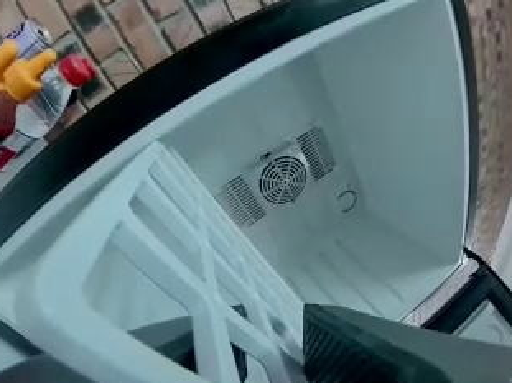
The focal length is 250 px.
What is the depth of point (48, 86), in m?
0.19
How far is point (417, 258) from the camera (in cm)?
35.8
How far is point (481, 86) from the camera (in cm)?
70.1
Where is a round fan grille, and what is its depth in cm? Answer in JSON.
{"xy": [280, 176], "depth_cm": 38.6}
